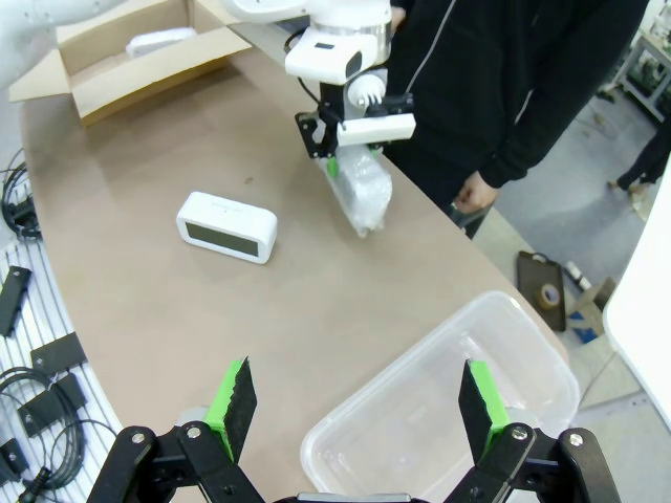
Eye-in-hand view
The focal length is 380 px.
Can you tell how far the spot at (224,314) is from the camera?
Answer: About 502 millimetres
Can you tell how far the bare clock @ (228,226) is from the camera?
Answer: About 487 millimetres
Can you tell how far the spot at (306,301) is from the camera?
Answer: About 529 millimetres
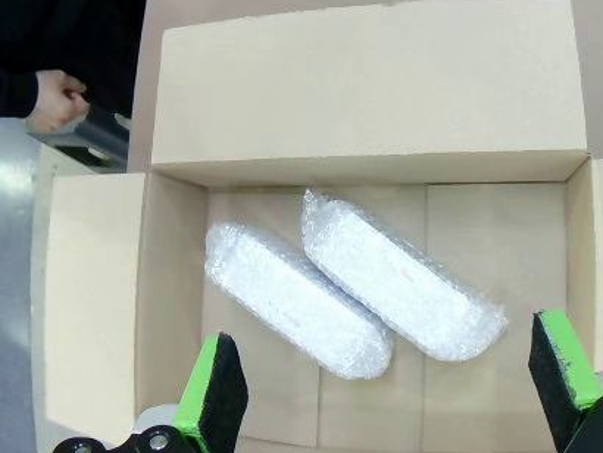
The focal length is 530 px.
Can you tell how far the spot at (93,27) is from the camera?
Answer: About 689 millimetres
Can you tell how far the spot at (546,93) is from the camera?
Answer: About 342 millimetres
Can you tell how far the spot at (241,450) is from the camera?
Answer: About 458 millimetres
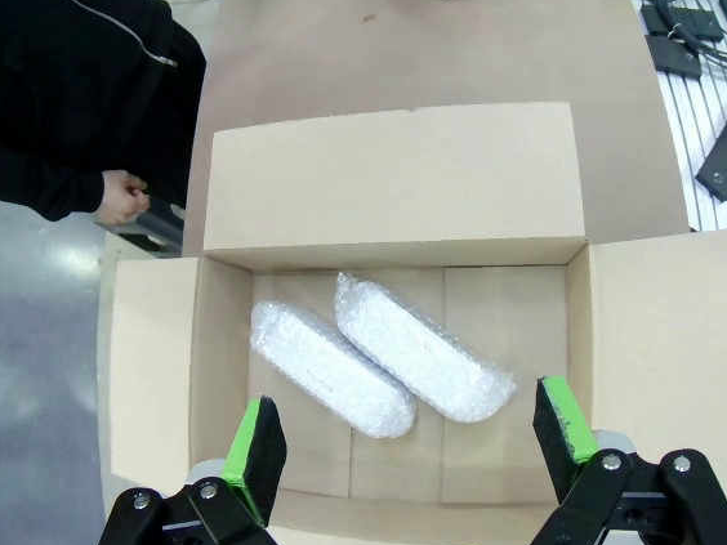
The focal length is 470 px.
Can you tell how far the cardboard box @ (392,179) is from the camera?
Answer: About 390 millimetres
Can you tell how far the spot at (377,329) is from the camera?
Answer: About 406 millimetres
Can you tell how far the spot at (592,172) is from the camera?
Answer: About 453 millimetres
